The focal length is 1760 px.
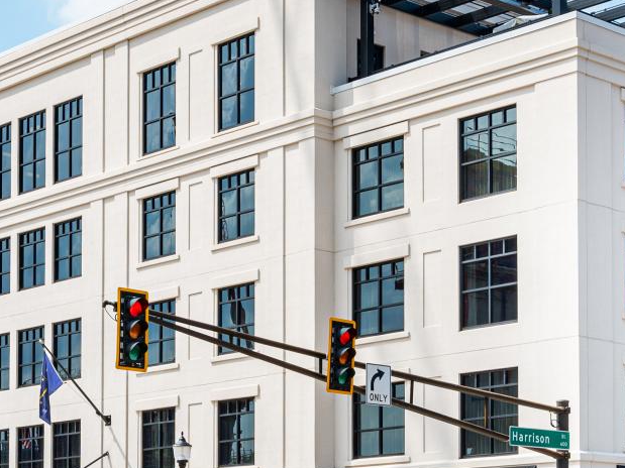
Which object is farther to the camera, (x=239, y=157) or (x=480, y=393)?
(x=239, y=157)

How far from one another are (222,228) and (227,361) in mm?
3724

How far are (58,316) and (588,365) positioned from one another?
63.6 feet

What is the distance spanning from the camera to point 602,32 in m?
39.9

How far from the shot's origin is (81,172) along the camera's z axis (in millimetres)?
52658

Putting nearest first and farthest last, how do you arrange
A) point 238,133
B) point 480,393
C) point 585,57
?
point 480,393, point 585,57, point 238,133

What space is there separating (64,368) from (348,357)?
2467cm

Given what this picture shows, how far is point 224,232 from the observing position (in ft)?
156

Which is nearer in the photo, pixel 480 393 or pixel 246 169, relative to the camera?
pixel 480 393

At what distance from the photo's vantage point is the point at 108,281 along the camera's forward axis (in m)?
50.7

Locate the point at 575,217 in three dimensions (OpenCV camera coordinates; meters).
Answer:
(5.83, -0.37, 38.89)

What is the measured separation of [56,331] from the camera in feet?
173

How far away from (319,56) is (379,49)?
241 cm

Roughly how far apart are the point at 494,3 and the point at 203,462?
1448 centimetres

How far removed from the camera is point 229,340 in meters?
48.1

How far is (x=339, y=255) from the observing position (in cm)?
4513

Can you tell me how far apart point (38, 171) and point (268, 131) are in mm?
11090

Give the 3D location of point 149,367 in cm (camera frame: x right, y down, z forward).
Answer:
(-451, 372, 4892)

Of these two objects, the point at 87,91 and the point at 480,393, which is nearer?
the point at 480,393

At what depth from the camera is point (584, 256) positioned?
128 ft

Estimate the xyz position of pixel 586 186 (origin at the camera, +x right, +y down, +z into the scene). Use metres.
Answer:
(6.13, -1.07, 39.25)

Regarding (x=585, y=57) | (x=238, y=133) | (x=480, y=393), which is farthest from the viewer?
(x=238, y=133)

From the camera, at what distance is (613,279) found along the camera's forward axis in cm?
3966
